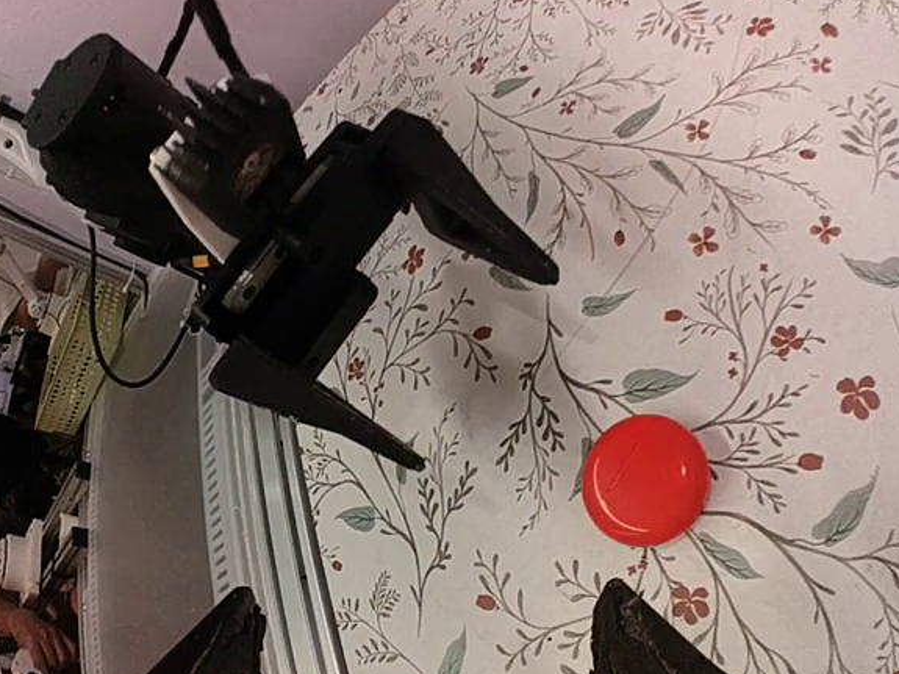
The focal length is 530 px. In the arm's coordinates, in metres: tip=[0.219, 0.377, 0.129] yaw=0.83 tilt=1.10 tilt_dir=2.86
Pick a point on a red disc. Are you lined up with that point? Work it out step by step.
Red disc: at (648, 466)
Spot straight below the gripper: (639, 587)
Error right in the image: about 0.016 m
Error up in the image: about 0.042 m
Image right, in the arm's axes = (cos(yaw), sin(yaw)) = (cos(0.83), sin(0.83)) = (0.675, 0.738)
Image up, in the arm's axes = (-sin(yaw), cos(yaw)) = (-0.738, 0.675)
Move = error right * image right + error up * image up = 0.016 * (0.675, 0.738) + 0.042 * (-0.738, 0.675) = (-0.020, 0.040) m
New position = tip + move = (0.219, 0.377) + (-0.020, 0.040) = (0.199, 0.417) m
Length of the move = sqrt((-0.020)^2 + 0.040^2) = 0.045 m
Lined up (within 0.02 m)? 0.045 >= 0.02, so no
